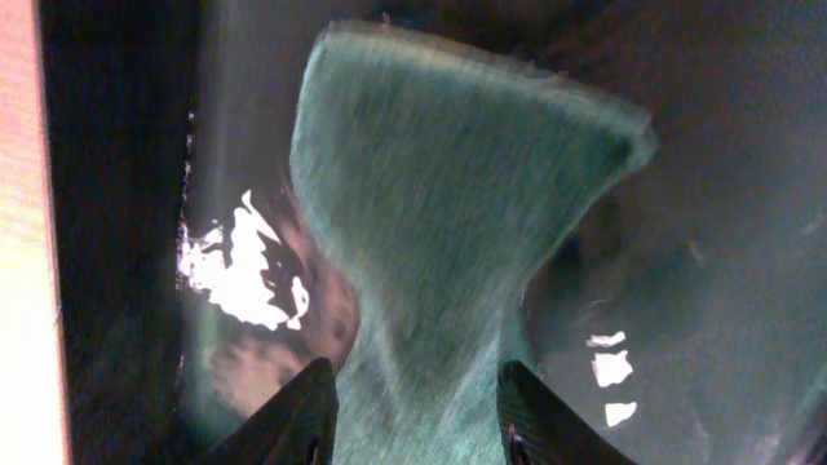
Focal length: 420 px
gripper-frame vertical shift to the green tray at pixel (118,194) (cm) = up 3.8
the green tray at pixel (118,194) offset from the fingertips along pointing direction (cm) = 1.9
the green tray at pixel (118,194) left or right of hand = left
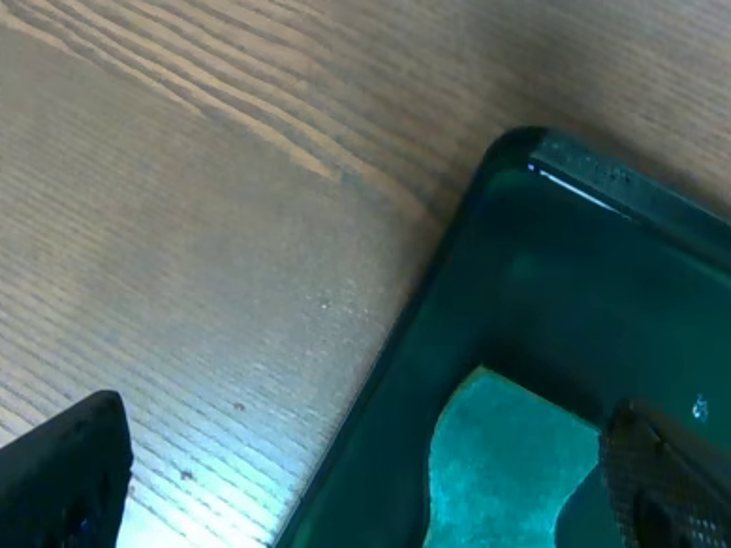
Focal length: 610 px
gripper-frame vertical shift to the green sponge at pixel (513,464) (cm) = down 13.6
the dark green rectangular tray at pixel (645,304) offset from the fingertips along pointing direction (cm) = 17.6
the dark green rectangular tray at pixel (645,304) left or right of hand = right
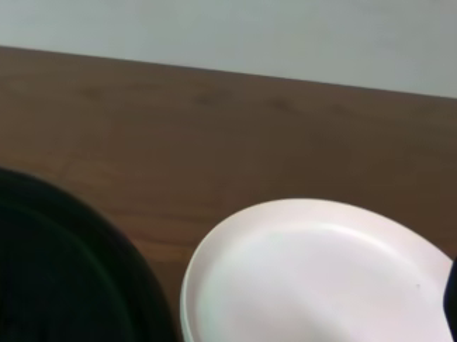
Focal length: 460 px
the white plate at pixel (328,287) offset from the fingertips along pointing direction (cm) = 16.6
the white plate at pixel (328,287) left or right of hand = right
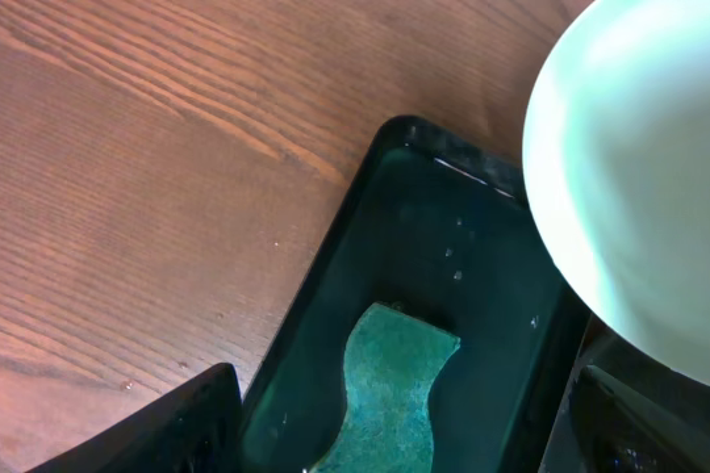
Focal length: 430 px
the green sponge at pixel (384,394) offset from the fingertips along pointing direction (cm) = 13.0
the green sponge at pixel (384,394) left or right of hand = left
